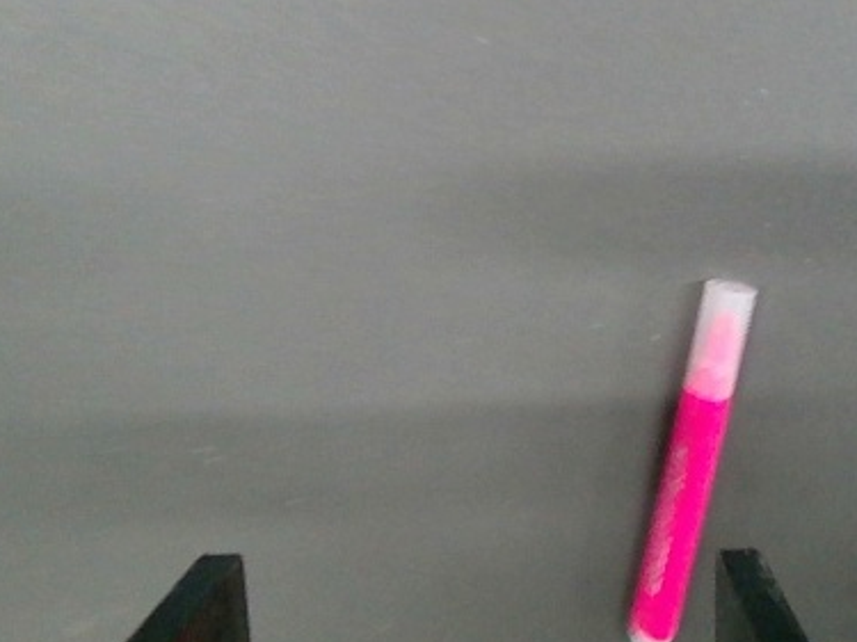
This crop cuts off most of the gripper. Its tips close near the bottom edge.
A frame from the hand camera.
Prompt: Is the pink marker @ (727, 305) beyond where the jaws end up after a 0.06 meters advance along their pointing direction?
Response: yes

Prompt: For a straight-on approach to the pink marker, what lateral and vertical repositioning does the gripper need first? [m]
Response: 0.069 right, 0.045 up

